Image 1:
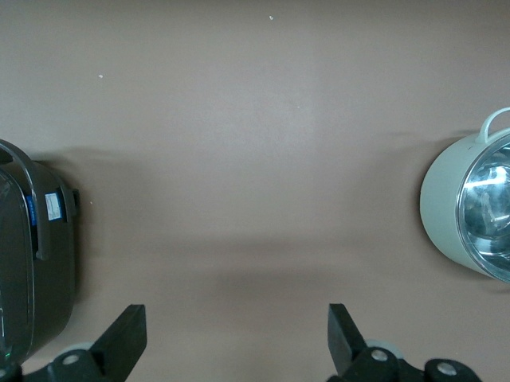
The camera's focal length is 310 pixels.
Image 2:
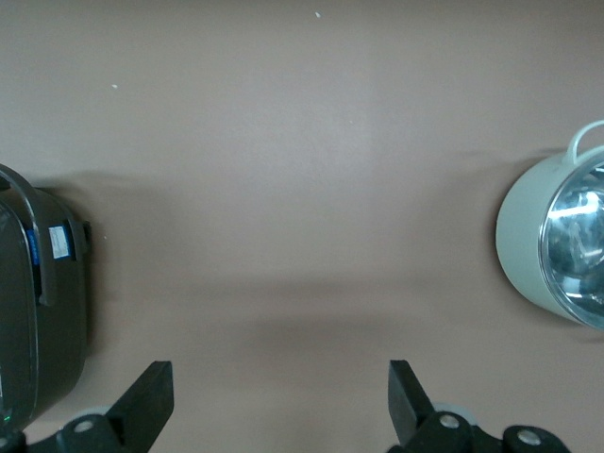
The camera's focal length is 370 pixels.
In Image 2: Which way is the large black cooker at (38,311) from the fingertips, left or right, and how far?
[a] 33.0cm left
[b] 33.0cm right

a

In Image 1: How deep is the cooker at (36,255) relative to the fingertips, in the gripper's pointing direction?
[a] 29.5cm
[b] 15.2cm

a

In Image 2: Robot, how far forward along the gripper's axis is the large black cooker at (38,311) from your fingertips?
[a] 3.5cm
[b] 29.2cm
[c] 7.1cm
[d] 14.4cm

b

